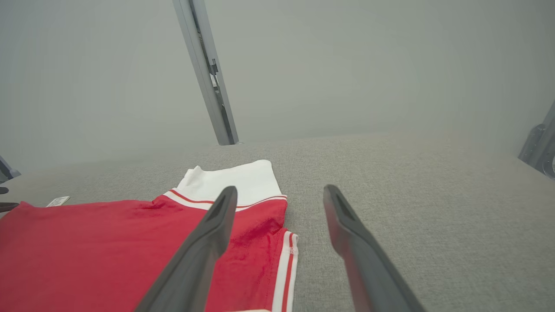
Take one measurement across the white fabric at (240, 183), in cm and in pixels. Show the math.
Actual size ≈ 12.5 cm
Opposite edges: (177, 190), (276, 180)
Size in the image = √((276 - 177)² + (190 - 180)²) = 100 px
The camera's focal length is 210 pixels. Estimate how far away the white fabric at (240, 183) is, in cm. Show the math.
Distance from the camera = focal length × actual size / size in the image = 210 × 12.5 / 100 = 26.2 cm
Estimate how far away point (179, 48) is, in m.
0.569
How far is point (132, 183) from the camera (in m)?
0.325
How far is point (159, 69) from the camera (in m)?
0.601
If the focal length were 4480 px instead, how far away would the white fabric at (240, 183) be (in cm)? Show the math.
Distance from the camera = focal length × actual size / size in the image = 4480 × 12.5 / 100 = 560.0 cm
